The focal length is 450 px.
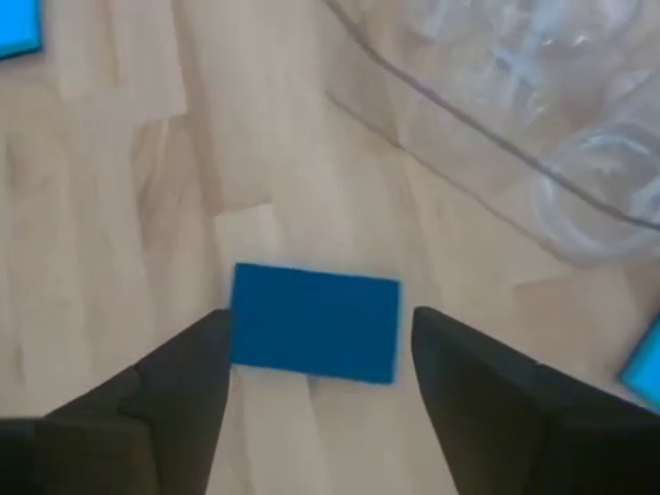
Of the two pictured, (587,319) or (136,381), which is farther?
(587,319)

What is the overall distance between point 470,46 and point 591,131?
0.099 m

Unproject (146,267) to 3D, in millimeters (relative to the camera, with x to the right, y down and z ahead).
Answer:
(-124, 13, 289)

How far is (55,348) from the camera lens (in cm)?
27.7

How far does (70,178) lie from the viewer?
299 mm

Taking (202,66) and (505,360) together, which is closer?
(505,360)

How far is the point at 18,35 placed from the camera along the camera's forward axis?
30.4 centimetres

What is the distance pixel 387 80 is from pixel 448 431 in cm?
27.4

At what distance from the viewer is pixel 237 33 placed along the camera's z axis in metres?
0.322

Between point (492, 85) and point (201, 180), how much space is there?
211 millimetres

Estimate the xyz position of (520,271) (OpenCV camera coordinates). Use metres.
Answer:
(0.120, 0.015, 0.295)

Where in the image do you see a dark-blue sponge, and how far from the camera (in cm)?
(315, 323), 27.4 cm

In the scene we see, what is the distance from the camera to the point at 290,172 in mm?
304

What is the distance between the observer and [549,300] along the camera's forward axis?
11.51 inches

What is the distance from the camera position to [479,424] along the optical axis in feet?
0.262

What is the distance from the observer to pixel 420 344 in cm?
10.4

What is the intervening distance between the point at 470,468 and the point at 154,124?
300 mm

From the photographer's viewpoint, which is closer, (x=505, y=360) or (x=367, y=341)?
(x=505, y=360)
